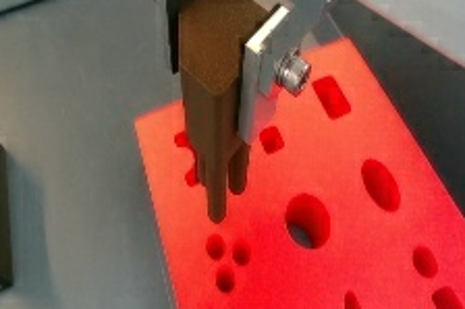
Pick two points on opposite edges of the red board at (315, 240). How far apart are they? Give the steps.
True size ≈ 22.6 cm
Opposite edges: (172, 275), (452, 207)
Size in pixels = √((452 - 172)² + (275 - 207)²) = 288 px
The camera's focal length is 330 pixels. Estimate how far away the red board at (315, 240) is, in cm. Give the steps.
Distance from the camera = focal length · true size / size in pixels = 330 · 22.6 / 288 = 25.9 cm
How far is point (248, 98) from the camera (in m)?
0.12
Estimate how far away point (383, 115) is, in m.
0.29
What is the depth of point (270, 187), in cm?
26.8
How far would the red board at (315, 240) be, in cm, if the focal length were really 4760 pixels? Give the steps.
Distance from the camera = focal length · true size / size in pixels = 4760 · 22.6 / 288 = 373.5 cm
